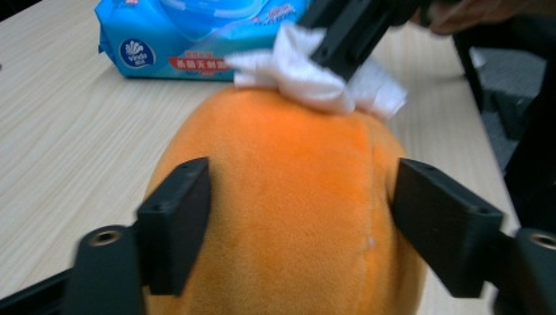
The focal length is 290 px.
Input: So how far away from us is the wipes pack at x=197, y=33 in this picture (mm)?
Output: about 248 millimetres
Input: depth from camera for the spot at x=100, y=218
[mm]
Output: about 191 millimetres
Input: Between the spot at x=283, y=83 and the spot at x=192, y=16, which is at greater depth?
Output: the spot at x=192, y=16
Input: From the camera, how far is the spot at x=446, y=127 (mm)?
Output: about 240 millimetres
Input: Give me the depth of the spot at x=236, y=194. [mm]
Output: about 84 millimetres
